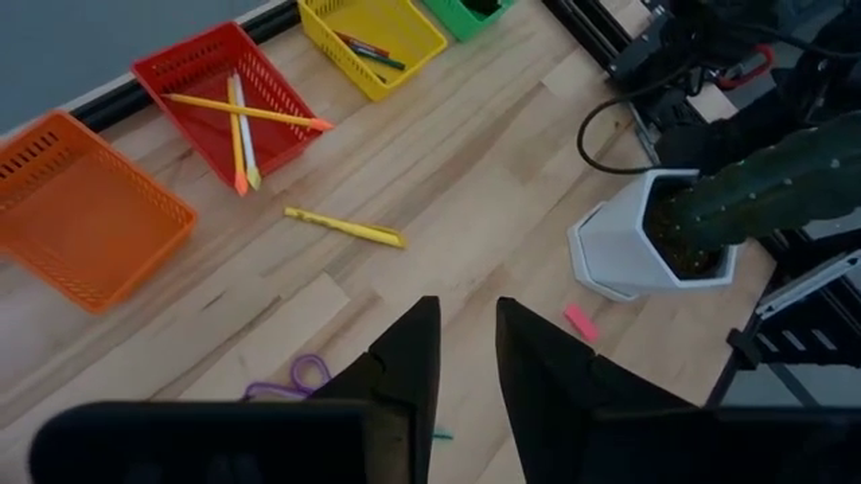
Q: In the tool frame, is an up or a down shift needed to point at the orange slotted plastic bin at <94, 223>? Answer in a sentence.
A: In the gripper frame, the vertical direction toward the orange slotted plastic bin at <94, 223> is down.
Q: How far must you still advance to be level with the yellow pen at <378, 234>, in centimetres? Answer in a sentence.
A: Projected onto the approach axis, the distance from the fingertips to the yellow pen at <378, 234> comes to 36.5 cm.
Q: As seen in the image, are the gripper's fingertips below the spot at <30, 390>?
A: No.
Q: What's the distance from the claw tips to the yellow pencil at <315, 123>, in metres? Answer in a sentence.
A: The yellow pencil at <315, 123> sits 0.375 m from the gripper's fingertips.
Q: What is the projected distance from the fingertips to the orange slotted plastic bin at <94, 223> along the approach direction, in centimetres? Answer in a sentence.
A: Projected onto the approach axis, the distance from the fingertips to the orange slotted plastic bin at <94, 223> comes to 29.0 cm.
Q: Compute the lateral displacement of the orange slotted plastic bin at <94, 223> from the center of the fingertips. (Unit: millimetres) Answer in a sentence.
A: The arm's lateral step to align the jaws with the orange slotted plastic bin at <94, 223> is 329 mm to the left.
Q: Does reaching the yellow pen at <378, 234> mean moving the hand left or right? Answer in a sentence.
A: To bring the tool in line with the yellow pen at <378, 234>, nudge it left.
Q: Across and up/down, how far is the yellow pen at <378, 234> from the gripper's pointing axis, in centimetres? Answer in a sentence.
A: The sideways and vertical offset from the gripper's axis to the yellow pen at <378, 234> is 7.3 cm to the left and 9.9 cm down.
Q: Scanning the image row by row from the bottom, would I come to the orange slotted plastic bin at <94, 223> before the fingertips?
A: No.
